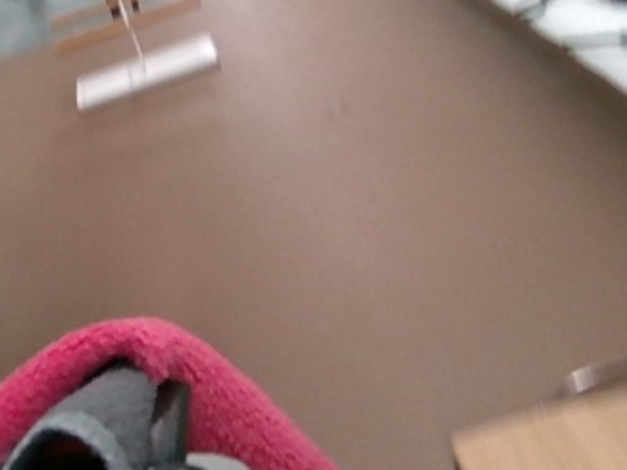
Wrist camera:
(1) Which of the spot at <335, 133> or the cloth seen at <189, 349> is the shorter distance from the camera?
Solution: The cloth seen at <189, 349>.
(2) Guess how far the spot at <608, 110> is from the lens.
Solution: 81.3 centimetres.
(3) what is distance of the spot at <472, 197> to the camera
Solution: 74.7 centimetres.
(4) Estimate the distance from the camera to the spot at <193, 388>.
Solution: 15.7 centimetres.
